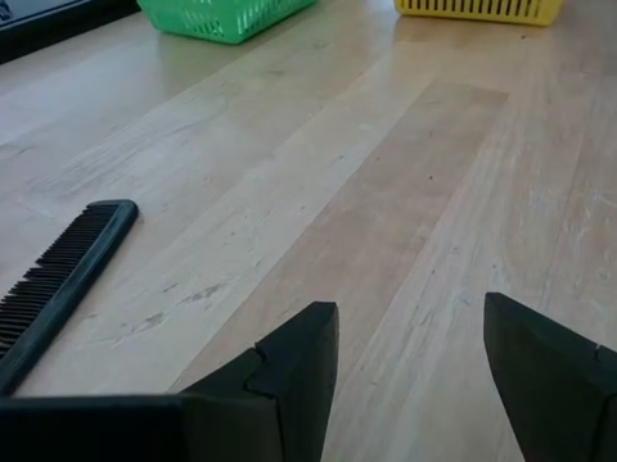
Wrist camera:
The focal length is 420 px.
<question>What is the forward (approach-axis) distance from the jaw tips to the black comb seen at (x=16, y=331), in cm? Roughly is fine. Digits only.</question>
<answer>2</answer>
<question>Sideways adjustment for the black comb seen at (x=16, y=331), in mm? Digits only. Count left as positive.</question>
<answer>+129</answer>
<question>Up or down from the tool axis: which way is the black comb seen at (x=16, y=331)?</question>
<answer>down</answer>
